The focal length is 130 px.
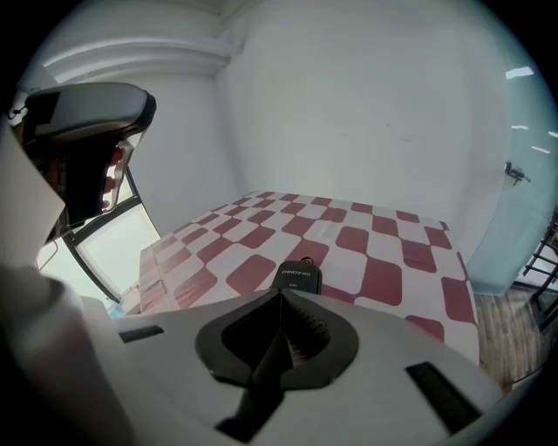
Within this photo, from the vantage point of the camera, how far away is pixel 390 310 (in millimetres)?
127

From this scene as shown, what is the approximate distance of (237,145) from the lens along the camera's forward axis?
1260 mm

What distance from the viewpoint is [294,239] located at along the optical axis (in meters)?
0.298

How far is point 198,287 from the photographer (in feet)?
0.680

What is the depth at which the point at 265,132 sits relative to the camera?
102.8cm

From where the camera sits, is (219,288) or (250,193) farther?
(250,193)

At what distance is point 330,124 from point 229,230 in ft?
3.022

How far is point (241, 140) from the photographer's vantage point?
47.34 inches

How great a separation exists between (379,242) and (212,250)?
0.385m

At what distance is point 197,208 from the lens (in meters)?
1.250

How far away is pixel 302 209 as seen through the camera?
422 millimetres

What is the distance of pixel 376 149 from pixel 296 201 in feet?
2.268

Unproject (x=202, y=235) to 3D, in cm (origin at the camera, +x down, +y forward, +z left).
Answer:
(3.8, 37.1, 23.8)

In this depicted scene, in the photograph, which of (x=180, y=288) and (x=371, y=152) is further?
(x=371, y=152)

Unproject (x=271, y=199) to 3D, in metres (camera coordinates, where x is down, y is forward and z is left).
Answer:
(-0.103, 0.551, 0.036)

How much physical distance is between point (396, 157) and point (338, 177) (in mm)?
415

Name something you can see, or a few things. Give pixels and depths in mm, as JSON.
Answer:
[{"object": "checkered cloth", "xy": [366, 234], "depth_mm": 267}]
